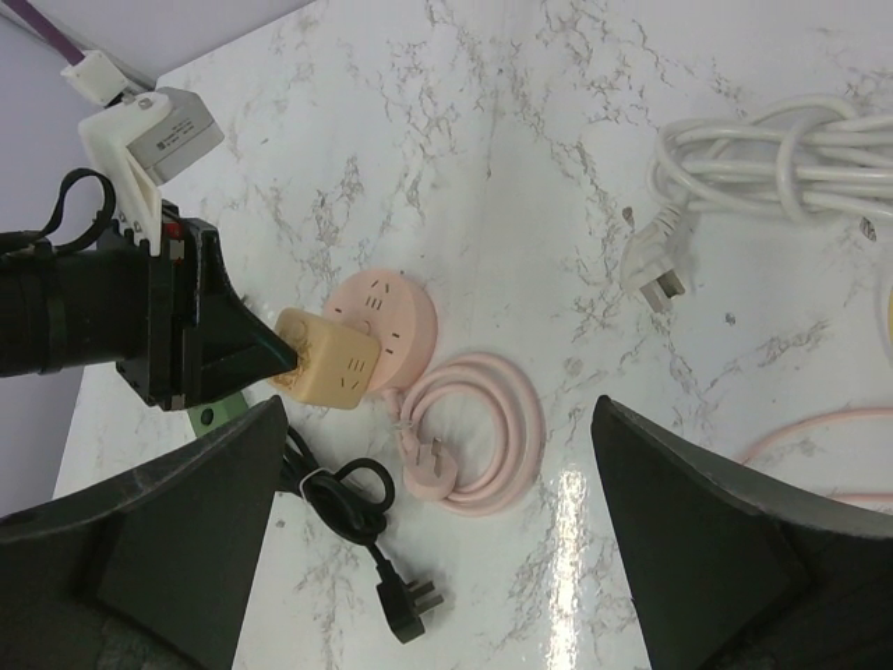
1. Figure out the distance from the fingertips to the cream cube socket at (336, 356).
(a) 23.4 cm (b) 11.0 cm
(a) 23.4 cm
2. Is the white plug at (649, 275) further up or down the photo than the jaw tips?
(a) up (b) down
(a) up
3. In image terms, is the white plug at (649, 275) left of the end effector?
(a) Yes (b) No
(b) No
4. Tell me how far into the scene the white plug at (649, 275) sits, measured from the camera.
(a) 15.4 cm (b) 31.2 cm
(b) 31.2 cm
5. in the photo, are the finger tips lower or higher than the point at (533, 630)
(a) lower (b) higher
(b) higher
